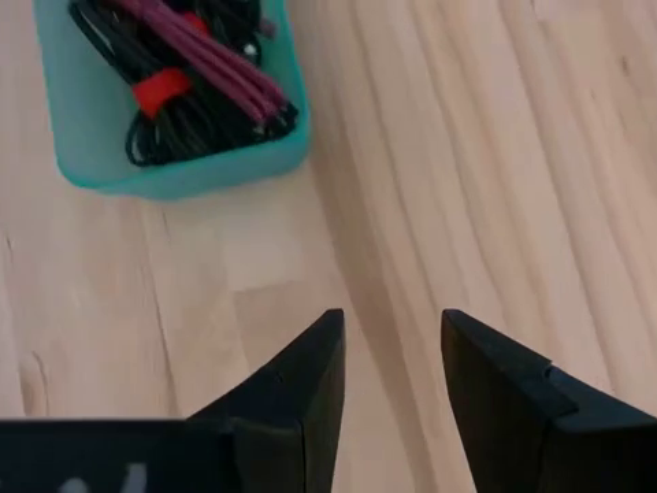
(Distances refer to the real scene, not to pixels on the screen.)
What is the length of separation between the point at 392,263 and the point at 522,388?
204 millimetres

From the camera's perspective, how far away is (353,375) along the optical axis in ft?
0.861

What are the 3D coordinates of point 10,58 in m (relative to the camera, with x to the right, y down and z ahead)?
(-0.212, -0.126, 0.308)

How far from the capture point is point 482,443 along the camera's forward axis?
0.263 ft

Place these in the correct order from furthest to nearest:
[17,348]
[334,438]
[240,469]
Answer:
1. [17,348]
2. [334,438]
3. [240,469]

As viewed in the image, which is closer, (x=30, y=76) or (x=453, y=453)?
(x=453, y=453)

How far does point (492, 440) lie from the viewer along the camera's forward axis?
0.076m

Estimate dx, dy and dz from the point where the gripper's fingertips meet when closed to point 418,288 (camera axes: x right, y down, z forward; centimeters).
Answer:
(3.7, 0.6, 15.7)

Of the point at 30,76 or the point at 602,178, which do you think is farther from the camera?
the point at 30,76

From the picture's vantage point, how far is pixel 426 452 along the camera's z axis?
25.3 centimetres

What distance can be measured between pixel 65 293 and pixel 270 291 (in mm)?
129

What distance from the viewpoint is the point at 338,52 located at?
28.7cm

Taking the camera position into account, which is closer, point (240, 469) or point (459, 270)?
point (240, 469)

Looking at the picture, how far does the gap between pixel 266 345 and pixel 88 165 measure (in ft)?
0.476

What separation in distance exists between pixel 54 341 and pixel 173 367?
77mm

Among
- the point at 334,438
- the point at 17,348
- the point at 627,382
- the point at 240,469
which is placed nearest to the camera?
the point at 240,469

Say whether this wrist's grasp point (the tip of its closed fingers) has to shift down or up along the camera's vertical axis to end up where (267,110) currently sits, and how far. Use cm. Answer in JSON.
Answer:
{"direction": "up", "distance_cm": 9.2}

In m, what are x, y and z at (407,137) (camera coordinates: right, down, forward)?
(0.050, -0.069, 0.277)

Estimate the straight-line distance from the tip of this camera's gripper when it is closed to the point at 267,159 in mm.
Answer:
168

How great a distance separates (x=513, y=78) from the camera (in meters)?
0.275

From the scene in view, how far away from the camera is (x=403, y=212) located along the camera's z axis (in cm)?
27.1

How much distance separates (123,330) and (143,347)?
0.016 meters

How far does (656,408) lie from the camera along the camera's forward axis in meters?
0.245

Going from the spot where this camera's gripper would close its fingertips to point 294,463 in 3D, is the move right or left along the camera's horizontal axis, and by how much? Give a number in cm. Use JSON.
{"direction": "left", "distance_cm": 2.2}

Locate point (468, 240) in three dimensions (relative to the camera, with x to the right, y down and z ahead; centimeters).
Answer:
(8.6, -0.4, 26.6)

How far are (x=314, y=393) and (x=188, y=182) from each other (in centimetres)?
21.7

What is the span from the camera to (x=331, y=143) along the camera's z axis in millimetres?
281
